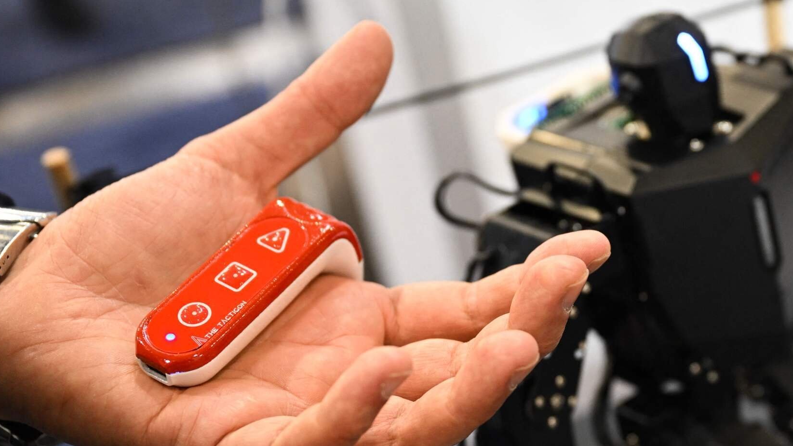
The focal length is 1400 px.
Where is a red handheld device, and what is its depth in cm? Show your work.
Position in the image: (243, 290)
Edge pixels: (143, 369), (339, 221)
Apparent size = sqrt((339 - 143)^2 + (369 - 221)^2) = 246 px
Real size: about 8.6 cm
Depth = focal length * real size / apparent size = 1400 * 8.6 / 246 = 48.9 cm
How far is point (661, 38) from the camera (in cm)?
55.4
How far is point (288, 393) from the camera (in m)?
0.47
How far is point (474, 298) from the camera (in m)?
0.48
